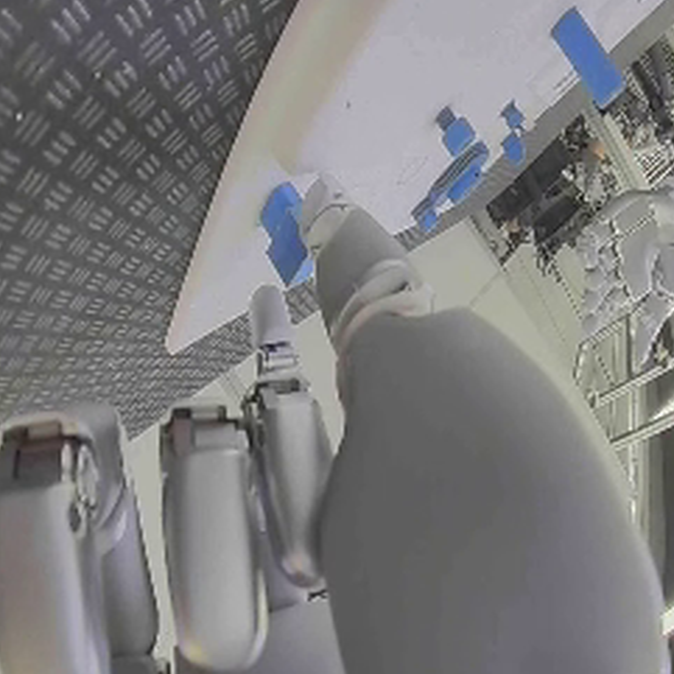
(1) Depth of pixel column 350, row 15 from the viewer in cm? Answer in a sentence.
Solution: Seen from the camera, pixel column 350, row 15 lies at a depth of 8.2 cm.
(2) Depth of pixel column 183, row 253 from the viewer in cm? Answer in a sentence.
Solution: Seen from the camera, pixel column 183, row 253 lies at a depth of 14.5 cm.
(3) Depth of pixel column 219, row 180 from the viewer in cm? Answer in a sentence.
Solution: Seen from the camera, pixel column 219, row 180 lies at a depth of 12.6 cm.
